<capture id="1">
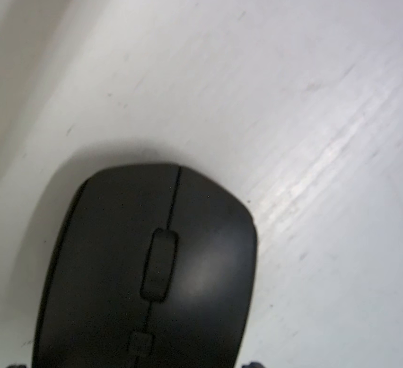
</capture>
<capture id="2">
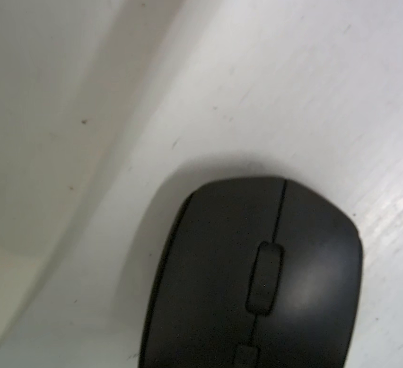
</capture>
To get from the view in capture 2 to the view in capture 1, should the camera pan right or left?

right

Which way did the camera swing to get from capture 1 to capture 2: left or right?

left

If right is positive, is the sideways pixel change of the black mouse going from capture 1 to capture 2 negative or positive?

positive

